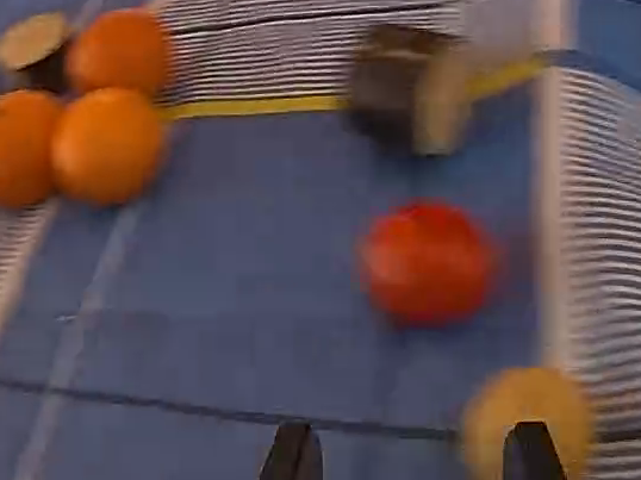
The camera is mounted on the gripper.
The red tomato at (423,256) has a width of 3 centimeters.
